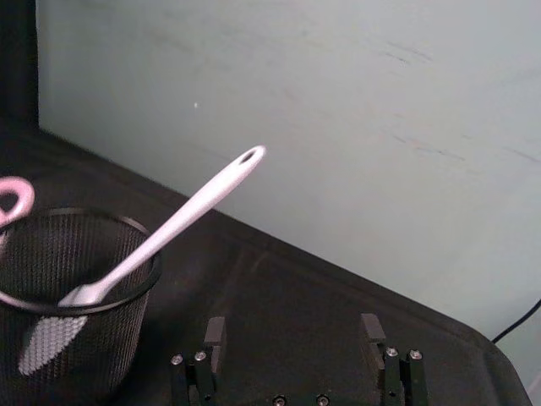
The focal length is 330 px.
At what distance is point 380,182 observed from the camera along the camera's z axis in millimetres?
697

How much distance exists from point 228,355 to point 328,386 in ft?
0.30

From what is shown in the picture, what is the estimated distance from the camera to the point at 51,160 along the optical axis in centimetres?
43.0

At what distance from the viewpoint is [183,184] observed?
2.708 ft

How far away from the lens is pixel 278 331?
32.1cm

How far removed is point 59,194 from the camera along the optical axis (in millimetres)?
379

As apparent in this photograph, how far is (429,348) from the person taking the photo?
38.0 centimetres

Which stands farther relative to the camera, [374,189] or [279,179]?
[279,179]

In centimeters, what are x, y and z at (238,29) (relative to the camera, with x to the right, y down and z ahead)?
(-6.2, -34.6, 65.6)

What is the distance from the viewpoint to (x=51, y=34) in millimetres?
771

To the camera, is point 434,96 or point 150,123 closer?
point 434,96

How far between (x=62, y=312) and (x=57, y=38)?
85.5 centimetres

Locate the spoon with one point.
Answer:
(183, 221)

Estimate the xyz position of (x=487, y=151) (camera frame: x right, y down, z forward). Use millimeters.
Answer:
(410, -98, 622)

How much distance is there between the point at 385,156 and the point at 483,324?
18.27 inches

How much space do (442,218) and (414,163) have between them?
0.442ft

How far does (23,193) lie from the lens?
250 millimetres

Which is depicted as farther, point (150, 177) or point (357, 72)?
point (150, 177)
